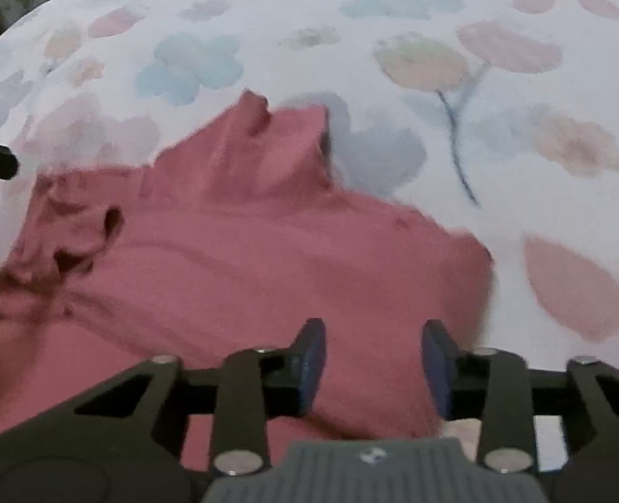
Let me know the depth of the spot at pixel (x=80, y=422). 6.9 cm
How much distance separates the camera from the spot at pixel (x=27, y=303)? 32.3 cm
From the camera's point of view, is the spot at pixel (x=238, y=59) or the spot at pixel (x=384, y=351) farther away? the spot at pixel (x=238, y=59)
